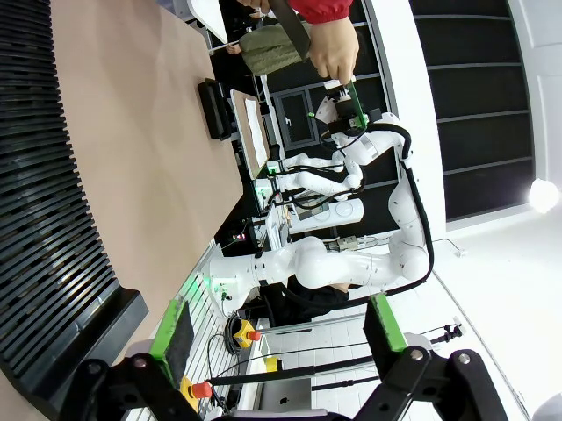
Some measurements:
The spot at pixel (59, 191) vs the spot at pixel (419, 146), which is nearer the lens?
The spot at pixel (59, 191).

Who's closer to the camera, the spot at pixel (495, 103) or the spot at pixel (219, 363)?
The spot at pixel (219, 363).

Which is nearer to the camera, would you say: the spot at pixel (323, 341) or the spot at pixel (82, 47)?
The spot at pixel (82, 47).

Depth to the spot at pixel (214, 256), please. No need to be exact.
~1.07 meters.

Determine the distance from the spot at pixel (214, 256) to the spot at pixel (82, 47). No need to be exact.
~0.83 meters.

